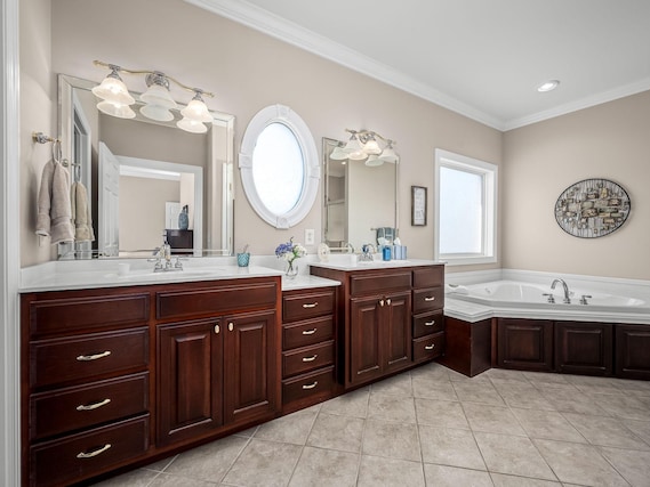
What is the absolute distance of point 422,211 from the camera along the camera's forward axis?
11.4ft

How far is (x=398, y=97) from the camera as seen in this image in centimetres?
328

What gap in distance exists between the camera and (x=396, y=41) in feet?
8.79

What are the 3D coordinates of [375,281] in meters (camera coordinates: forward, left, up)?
(2.35, -0.39, -0.29)

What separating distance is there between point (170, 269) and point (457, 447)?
79.8 inches

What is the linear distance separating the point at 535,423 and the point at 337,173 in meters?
2.36

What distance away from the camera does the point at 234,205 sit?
232cm

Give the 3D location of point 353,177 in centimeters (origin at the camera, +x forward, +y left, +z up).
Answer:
(293, -28, 63)

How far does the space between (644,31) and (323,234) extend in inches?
123

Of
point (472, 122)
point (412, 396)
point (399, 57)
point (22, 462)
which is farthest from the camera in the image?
point (472, 122)

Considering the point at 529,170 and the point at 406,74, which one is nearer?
the point at 406,74

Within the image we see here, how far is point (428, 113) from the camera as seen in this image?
3.55 m

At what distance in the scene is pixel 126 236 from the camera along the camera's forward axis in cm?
199

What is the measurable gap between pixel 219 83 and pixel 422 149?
2245 millimetres

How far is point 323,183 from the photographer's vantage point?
2.74 meters

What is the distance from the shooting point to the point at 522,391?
235cm

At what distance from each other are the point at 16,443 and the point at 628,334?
4019 mm

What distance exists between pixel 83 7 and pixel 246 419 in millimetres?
2594

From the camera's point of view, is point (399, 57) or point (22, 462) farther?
point (399, 57)

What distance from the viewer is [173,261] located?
2082 millimetres

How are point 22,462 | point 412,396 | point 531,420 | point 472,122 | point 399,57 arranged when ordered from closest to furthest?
point 22,462, point 531,420, point 412,396, point 399,57, point 472,122

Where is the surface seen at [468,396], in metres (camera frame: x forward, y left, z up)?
(2.29, -1.10, -1.16)

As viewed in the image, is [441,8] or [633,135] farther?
[633,135]
